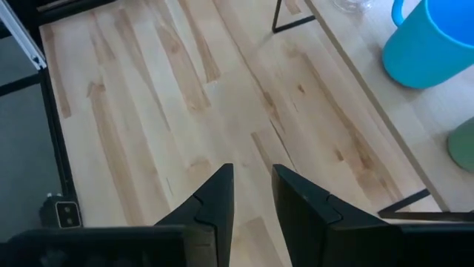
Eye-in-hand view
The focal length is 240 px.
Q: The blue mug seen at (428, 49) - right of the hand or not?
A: Yes
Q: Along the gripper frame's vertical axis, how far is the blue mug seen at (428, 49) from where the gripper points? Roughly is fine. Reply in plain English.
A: The TCP, moving up or down in the gripper's frame to center on the blue mug seen at (428, 49), needs to go 5 cm up.
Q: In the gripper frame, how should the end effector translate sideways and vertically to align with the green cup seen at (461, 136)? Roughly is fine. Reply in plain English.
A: Aligning the claw with the green cup seen at (461, 136) in the tool frame takes 23 cm to the right and 4 cm down.
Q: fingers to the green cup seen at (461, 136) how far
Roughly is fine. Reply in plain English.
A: The fingertips are 27 cm from the green cup seen at (461, 136).
